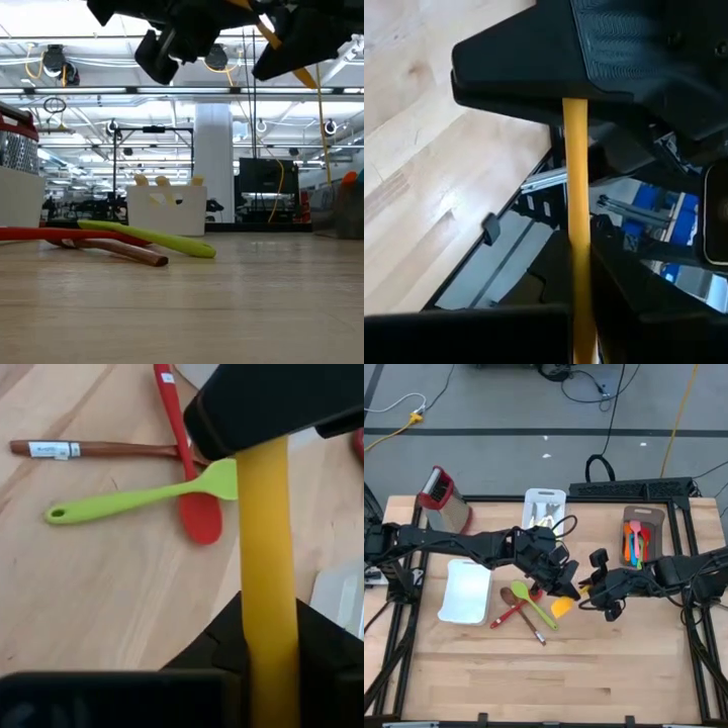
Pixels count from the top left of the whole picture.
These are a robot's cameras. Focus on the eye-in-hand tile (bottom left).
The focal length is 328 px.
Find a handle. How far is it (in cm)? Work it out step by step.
Pixel: (270, 616)
Endpoints: (242, 585), (294, 581)
Size in the image = sqrt((294 - 242)^2 + (585 - 581)^2) = 52 px
Physical size: about 1.3 cm
Depth = focal length * physical size / size in the image = 328 * 1.3 / 52 = 8.2 cm
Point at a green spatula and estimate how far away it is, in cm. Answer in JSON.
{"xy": [142, 495], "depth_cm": 28.9}
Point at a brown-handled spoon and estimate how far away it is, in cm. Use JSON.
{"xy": [96, 449], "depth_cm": 28.7}
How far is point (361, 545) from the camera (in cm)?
48.5
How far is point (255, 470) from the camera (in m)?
0.073
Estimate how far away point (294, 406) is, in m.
0.064
